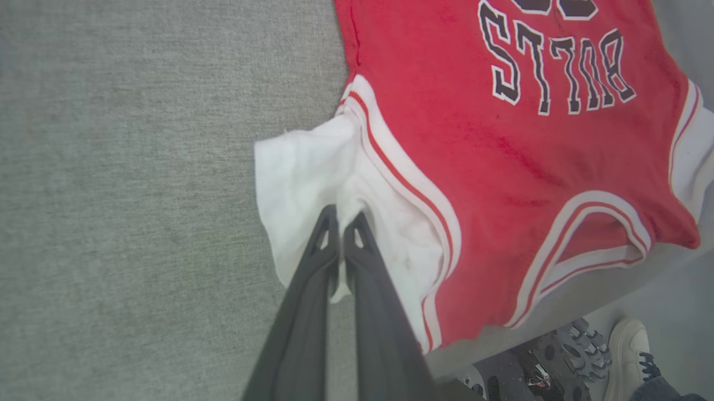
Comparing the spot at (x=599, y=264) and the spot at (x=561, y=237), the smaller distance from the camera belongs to the spot at (x=561, y=237).
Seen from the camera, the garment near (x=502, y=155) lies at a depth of 175 mm.
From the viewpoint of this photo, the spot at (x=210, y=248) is 125 mm away.
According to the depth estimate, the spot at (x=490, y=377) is 435 mm from the camera.
